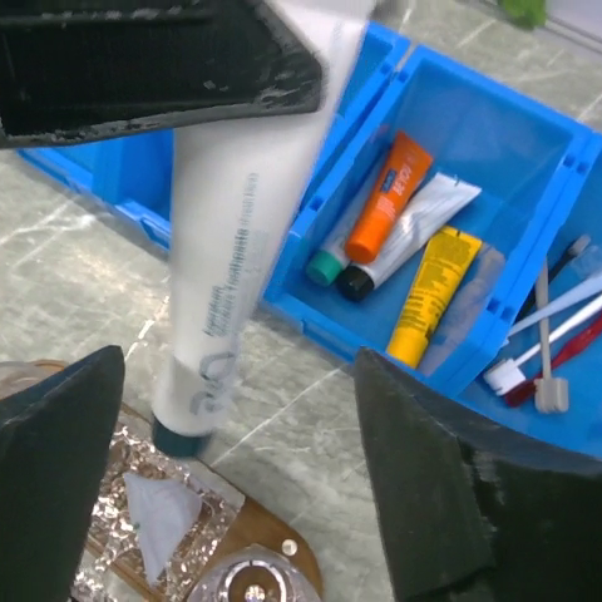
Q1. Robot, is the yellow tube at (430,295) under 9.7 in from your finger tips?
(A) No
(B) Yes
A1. (A)

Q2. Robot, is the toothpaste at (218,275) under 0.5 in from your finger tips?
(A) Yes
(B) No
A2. (B)

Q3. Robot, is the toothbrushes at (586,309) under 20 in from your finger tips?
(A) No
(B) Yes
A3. (B)

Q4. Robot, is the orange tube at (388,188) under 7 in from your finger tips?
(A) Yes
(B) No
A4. (B)

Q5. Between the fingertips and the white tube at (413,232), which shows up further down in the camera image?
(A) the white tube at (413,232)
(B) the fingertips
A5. (B)

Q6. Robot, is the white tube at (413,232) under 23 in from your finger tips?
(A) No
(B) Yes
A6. (B)

